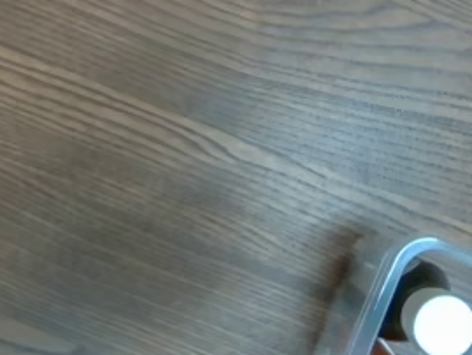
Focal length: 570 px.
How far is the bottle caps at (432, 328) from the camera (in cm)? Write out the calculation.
Physical size ≈ 2.8 cm
Edge pixels: (418, 345), (458, 299)
Size in pixels = √((458 − 418)² + (345 − 299)²) = 61 px
Distance = focal length × physical size / size in pixels = 570 × 2.8 / 61 = 26.2 cm
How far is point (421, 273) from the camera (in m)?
0.312
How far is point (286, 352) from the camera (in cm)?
37.3
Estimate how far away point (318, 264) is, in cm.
37.5
